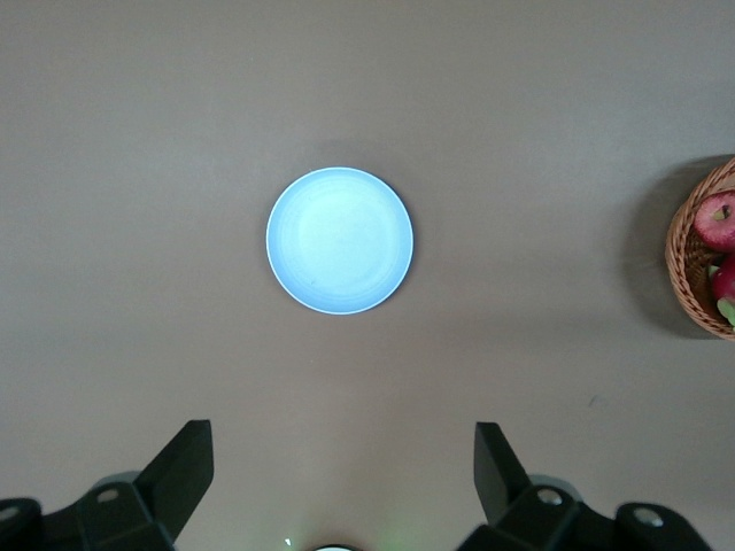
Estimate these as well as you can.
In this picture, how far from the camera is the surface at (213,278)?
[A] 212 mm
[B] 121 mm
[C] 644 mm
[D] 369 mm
[C] 644 mm
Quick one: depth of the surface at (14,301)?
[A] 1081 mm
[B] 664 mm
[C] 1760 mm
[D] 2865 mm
[B] 664 mm
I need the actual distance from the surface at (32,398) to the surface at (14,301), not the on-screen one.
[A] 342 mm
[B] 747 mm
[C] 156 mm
[C] 156 mm
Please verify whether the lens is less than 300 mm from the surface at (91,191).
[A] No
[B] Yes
[A] No
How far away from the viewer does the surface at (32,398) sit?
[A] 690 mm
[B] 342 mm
[A] 690 mm
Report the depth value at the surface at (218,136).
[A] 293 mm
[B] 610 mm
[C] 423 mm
[B] 610 mm
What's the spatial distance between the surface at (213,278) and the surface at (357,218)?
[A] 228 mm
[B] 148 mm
[A] 228 mm
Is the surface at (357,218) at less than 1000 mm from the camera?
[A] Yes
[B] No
[A] Yes
